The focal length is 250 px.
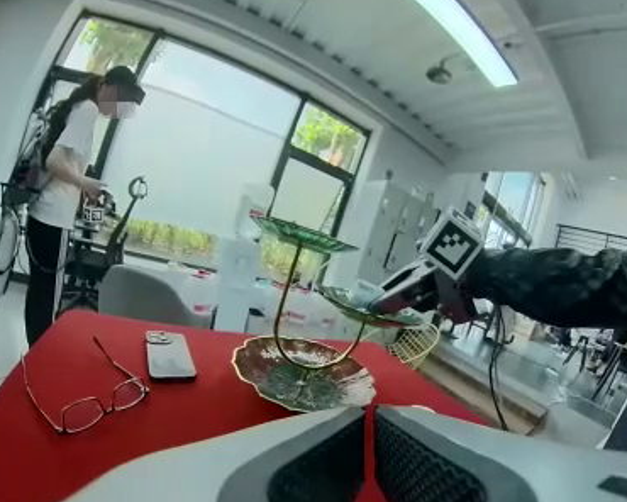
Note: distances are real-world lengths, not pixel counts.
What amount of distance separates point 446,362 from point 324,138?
9.773ft

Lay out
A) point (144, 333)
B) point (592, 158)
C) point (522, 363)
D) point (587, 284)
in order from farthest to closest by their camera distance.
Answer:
1. point (522, 363)
2. point (592, 158)
3. point (144, 333)
4. point (587, 284)

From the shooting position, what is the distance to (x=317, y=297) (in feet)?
8.99

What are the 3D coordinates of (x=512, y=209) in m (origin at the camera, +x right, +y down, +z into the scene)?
(4.263, -1.025, 4.533)

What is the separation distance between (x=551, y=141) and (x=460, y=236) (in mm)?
3137

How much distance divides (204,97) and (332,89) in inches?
53.07

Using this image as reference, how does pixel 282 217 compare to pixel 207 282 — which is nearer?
pixel 207 282

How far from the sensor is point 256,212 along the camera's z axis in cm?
228.0

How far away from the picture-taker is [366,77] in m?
2.59

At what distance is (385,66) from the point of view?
2301 mm

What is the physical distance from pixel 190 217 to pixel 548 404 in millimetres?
4035

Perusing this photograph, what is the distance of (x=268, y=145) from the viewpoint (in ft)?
9.27

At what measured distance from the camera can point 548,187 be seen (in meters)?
4.80

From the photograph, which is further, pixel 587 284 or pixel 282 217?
pixel 282 217

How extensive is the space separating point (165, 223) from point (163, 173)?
1.612ft

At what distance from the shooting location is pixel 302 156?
2.98m

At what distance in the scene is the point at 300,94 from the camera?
2799mm

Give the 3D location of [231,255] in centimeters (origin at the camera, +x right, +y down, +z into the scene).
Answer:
(-70.1, 3.0, 220.5)

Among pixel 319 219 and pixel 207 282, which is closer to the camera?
pixel 207 282

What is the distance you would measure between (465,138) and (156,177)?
361.4cm

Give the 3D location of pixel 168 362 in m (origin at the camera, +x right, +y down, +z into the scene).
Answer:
(-0.249, 0.178, 0.393)

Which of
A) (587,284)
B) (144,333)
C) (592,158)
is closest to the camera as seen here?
(587,284)

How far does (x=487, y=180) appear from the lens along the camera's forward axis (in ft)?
12.85
